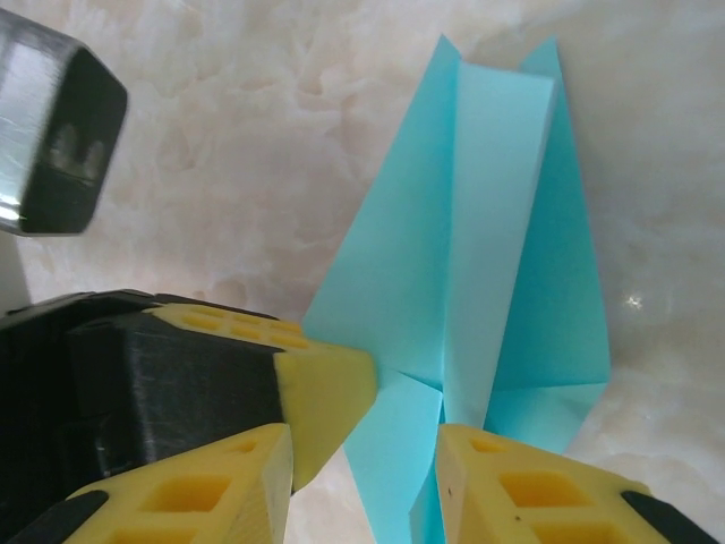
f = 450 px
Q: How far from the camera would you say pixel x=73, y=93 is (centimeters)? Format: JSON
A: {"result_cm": 8.4}
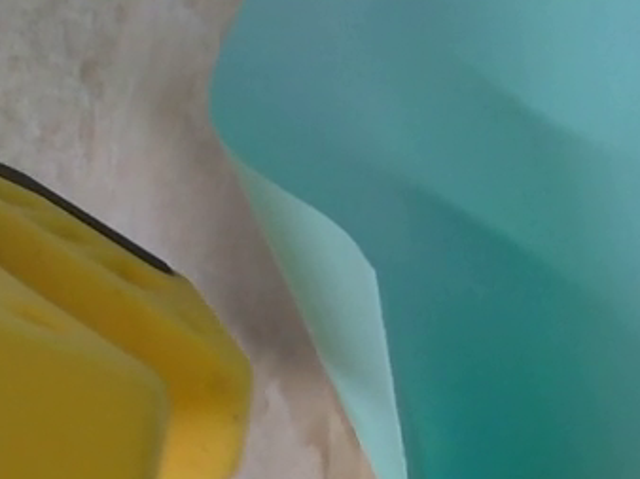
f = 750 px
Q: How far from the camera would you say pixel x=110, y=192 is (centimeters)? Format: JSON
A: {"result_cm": 24.8}
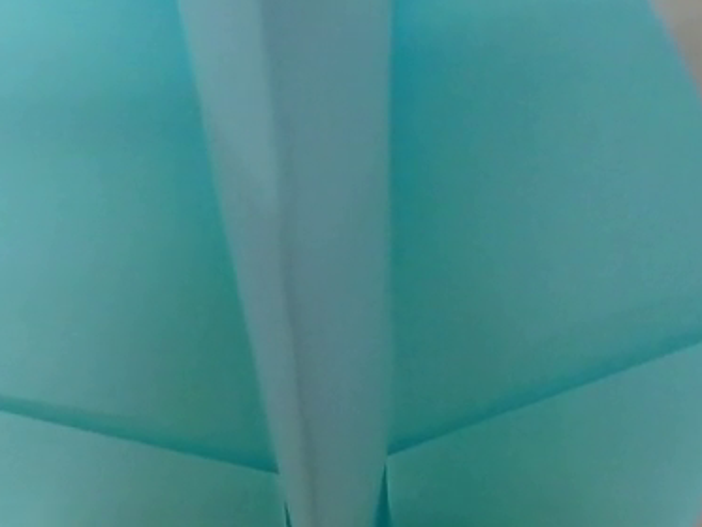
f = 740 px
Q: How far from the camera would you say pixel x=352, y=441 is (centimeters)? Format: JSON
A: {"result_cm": 9.8}
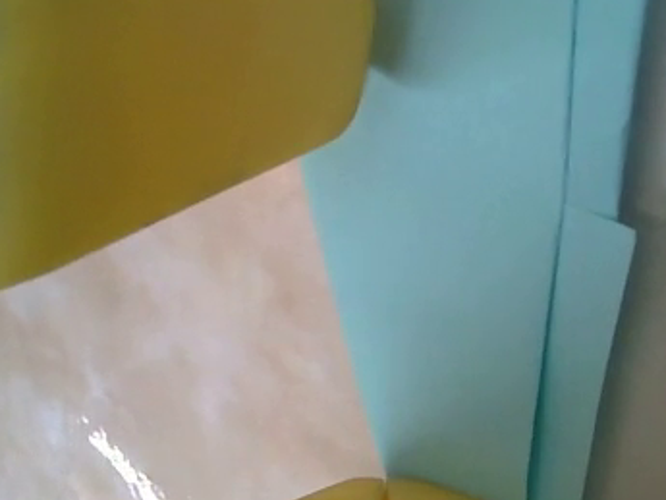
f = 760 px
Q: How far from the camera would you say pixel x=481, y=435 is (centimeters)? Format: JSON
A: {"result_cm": 8.2}
